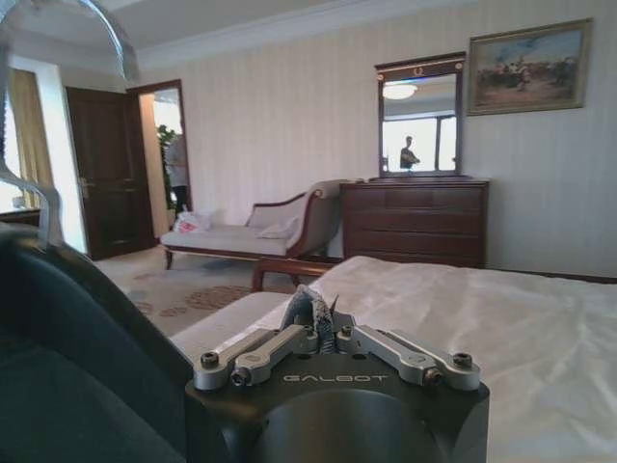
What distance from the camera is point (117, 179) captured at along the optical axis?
14.952 feet

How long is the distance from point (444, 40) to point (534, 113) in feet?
3.064

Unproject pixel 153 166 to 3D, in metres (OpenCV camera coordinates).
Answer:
(-1.964, -0.880, 4.899)

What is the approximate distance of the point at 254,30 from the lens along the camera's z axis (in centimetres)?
381.0

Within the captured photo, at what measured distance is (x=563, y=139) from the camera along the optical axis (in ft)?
9.375

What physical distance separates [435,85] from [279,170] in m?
1.711

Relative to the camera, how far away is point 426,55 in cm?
317.0

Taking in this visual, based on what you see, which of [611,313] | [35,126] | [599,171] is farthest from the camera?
[35,126]

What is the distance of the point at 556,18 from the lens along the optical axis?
274.6 cm

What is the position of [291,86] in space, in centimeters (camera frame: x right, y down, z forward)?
(-12.8, -147.7, 376.5)

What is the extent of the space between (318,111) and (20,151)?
10.685ft

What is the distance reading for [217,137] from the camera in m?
4.285

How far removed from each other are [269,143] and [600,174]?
2.895m

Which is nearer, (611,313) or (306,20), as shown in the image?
(611,313)

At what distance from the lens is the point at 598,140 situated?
2765 millimetres

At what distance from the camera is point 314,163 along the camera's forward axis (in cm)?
380.7

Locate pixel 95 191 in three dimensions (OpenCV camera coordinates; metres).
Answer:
(-2.424, -0.493, 4.353)

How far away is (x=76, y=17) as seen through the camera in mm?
3426

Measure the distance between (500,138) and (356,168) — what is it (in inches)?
49.33

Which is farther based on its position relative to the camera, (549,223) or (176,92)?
(176,92)

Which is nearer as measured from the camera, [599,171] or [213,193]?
[599,171]

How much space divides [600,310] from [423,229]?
1.896 m

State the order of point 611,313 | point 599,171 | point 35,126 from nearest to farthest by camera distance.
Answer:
point 611,313 → point 599,171 → point 35,126
